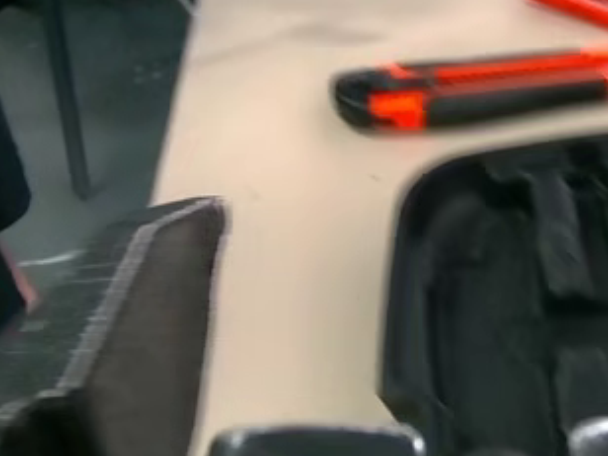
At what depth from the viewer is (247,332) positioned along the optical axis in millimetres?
308

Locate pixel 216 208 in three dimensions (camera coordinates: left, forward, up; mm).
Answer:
(11, 107, 3)

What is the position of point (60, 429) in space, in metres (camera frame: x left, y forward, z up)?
(0.019, 0.066, -0.016)

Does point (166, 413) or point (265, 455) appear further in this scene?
point (166, 413)

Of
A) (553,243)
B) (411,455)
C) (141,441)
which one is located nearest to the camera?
(411,455)

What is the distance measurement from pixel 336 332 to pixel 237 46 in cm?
20.2

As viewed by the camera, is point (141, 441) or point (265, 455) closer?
point (265, 455)

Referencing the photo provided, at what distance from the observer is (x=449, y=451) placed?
0.763ft

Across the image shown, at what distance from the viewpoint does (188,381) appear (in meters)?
0.090

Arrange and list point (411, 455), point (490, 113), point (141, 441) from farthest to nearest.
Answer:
point (490, 113) → point (141, 441) → point (411, 455)

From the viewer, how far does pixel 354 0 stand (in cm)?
44.0

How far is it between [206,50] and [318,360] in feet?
0.712

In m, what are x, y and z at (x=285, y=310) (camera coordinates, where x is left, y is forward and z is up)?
(0.006, 0.310, -0.032)

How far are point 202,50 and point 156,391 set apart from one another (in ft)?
1.256

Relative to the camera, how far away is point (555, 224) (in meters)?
0.272

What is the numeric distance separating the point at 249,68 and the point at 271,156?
0.072 metres

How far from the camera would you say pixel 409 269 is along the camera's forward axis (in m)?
0.272

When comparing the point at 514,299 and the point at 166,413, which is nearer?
the point at 166,413

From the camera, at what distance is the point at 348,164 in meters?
0.354

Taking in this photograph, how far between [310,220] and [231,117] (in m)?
0.086

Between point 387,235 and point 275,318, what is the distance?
0.056 meters

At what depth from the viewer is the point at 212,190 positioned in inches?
14.36

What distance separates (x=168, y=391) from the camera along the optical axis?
3.27 inches
